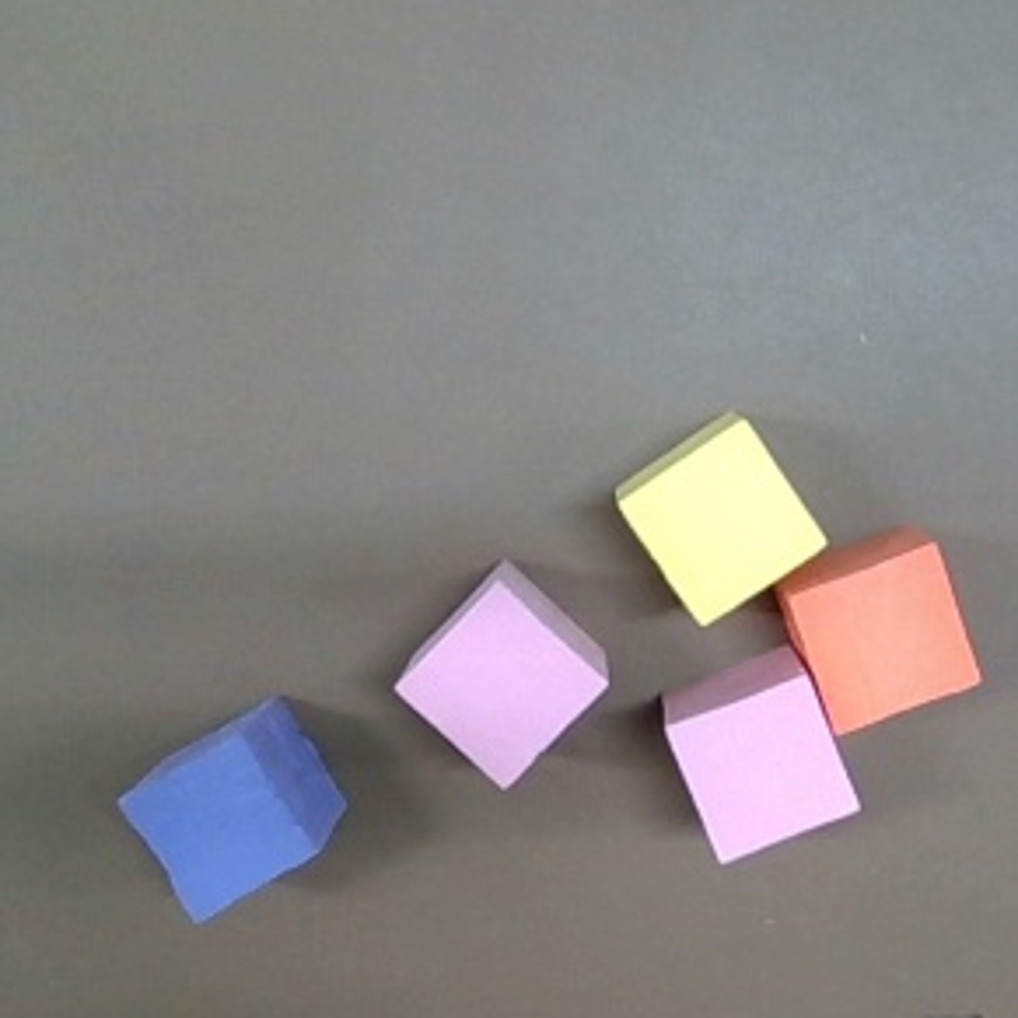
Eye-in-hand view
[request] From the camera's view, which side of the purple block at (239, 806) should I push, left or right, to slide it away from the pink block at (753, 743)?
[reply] right
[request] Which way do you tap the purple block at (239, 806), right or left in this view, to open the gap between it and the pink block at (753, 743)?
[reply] left
